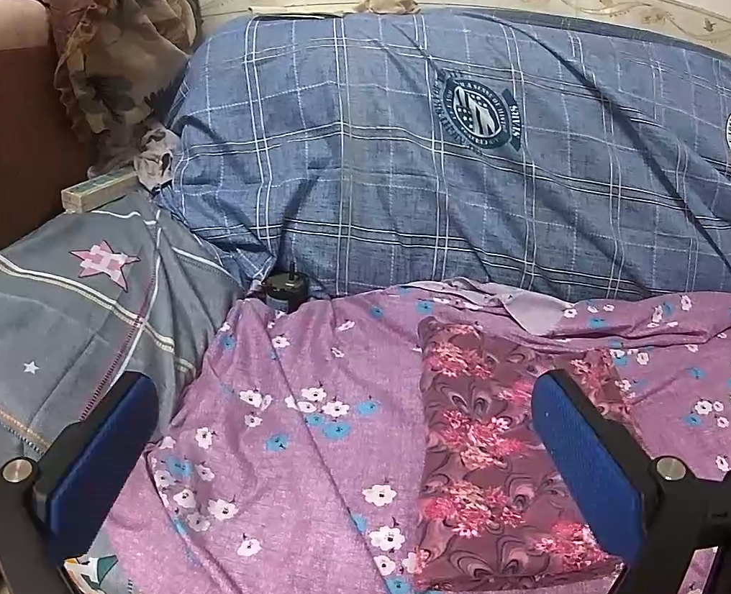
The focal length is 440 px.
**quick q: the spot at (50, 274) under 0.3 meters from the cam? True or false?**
false

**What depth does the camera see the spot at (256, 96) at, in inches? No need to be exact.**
roughly 25 inches

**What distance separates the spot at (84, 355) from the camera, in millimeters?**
roughly 392 millimeters

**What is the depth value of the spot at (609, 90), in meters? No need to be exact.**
roughly 0.55 meters

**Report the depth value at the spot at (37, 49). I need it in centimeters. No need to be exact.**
roughly 45 centimeters

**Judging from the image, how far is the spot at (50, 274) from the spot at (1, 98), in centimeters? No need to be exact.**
roughly 28 centimeters

